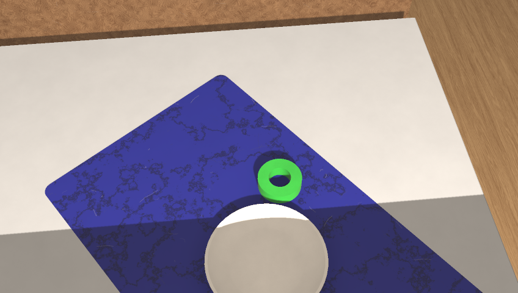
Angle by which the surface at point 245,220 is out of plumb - 63 degrees
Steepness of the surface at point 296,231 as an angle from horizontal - 25 degrees
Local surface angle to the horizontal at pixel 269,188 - 0 degrees
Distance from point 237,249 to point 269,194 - 0.089 meters
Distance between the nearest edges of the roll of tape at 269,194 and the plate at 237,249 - 0.012 meters
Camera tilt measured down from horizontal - 55 degrees
